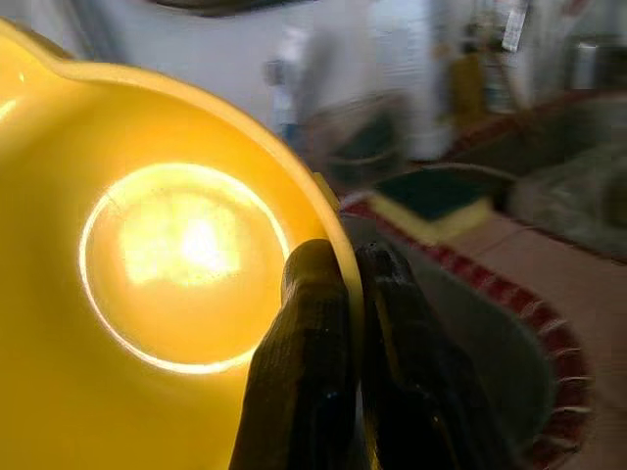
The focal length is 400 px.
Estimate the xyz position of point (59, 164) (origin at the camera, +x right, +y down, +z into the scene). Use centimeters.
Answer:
(-8.0, -2.1, 12.1)

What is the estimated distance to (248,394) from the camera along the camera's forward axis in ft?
0.194

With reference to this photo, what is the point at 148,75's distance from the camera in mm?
69

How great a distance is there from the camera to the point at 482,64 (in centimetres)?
54.3

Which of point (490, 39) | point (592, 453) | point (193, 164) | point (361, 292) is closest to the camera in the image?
point (361, 292)

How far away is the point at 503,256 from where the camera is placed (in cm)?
30.9

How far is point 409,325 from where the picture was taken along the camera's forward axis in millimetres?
64

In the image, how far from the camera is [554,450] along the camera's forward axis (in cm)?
18.3

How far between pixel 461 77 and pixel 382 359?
1.837ft

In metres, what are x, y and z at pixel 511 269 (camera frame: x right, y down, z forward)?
(0.147, 0.028, 0.294)

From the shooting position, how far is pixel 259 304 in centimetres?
13.0

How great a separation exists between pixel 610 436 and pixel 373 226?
0.852 ft

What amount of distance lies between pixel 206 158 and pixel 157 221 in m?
0.029

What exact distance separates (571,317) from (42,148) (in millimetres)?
284

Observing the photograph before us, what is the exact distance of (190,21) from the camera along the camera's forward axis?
0.398 meters

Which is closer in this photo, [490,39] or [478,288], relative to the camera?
[478,288]

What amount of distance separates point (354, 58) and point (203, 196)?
427 mm

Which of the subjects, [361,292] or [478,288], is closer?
[361,292]

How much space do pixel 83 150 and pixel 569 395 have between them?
9.70 inches

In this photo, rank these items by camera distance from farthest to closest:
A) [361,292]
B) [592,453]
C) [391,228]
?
[391,228]
[592,453]
[361,292]

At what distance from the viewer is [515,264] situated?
29.7 centimetres

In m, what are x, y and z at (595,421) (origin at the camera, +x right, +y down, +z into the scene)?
(0.132, 0.090, 0.185)
